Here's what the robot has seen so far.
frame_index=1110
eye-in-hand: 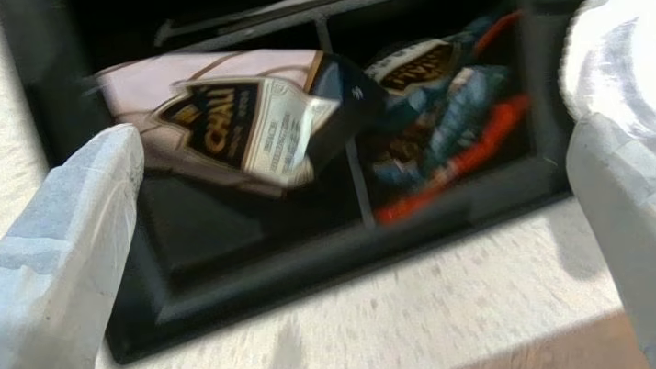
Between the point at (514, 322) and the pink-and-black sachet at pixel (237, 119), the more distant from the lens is the point at (514, 322).
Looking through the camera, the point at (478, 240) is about 323 mm away.
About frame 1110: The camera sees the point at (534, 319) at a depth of 330 mm.
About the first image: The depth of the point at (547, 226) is 334 mm.
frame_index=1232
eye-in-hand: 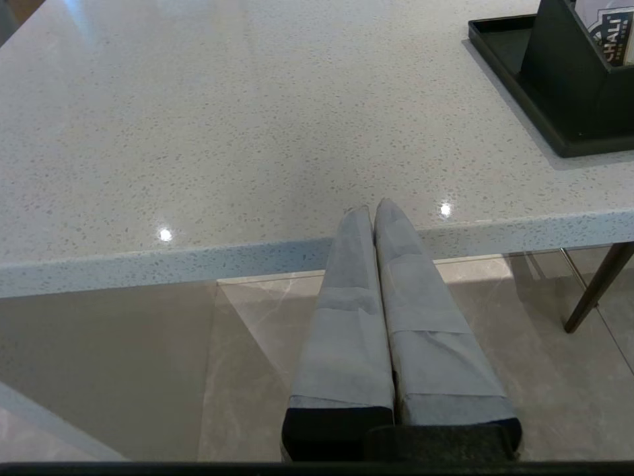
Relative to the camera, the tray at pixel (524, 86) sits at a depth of 411 mm.
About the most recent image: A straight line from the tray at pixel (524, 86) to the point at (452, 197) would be 165 mm long.
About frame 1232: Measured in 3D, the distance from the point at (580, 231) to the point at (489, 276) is 1060 mm.
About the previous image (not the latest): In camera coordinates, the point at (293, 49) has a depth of 196 mm.
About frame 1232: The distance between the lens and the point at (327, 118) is 425 mm.
